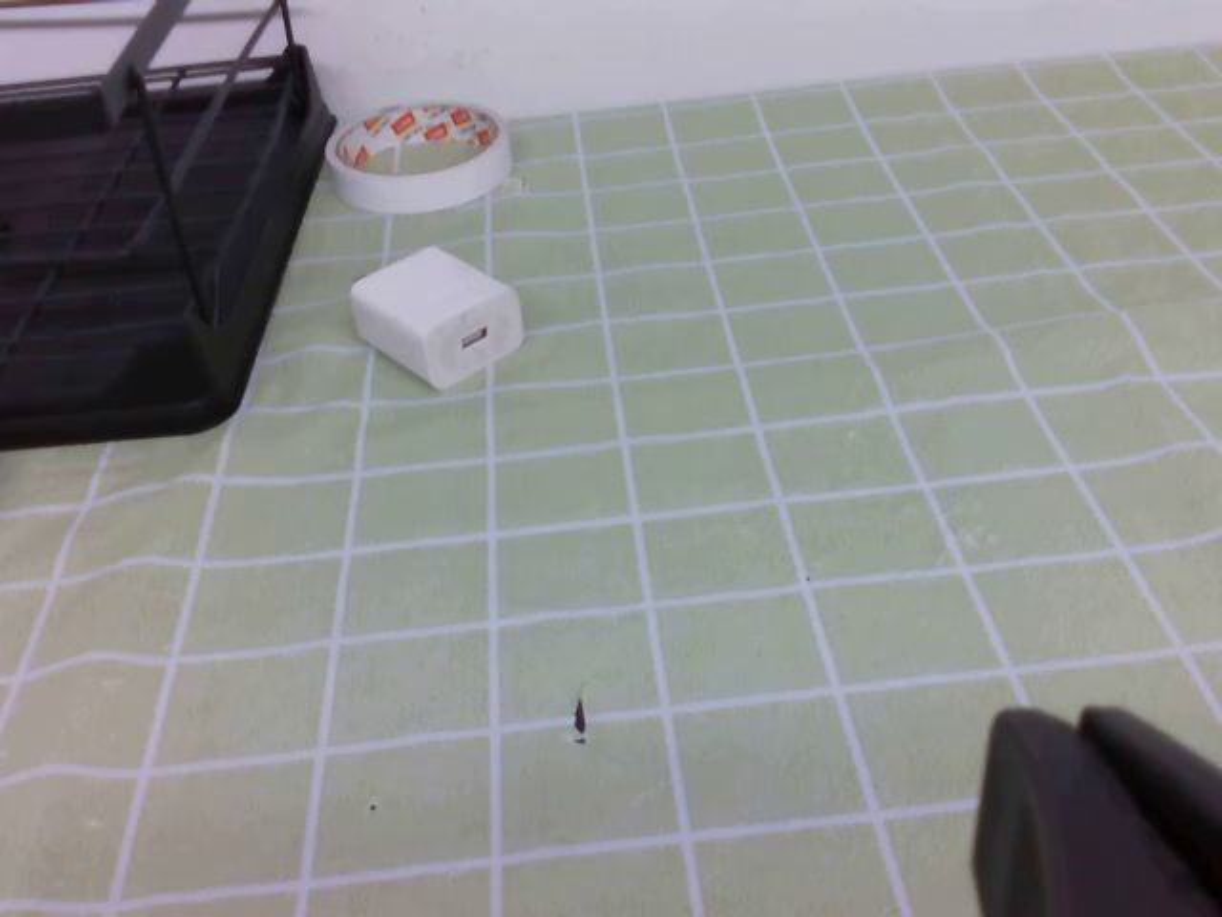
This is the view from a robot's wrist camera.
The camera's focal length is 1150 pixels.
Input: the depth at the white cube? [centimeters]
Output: 43 centimeters
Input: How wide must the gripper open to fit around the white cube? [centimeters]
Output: 6 centimeters
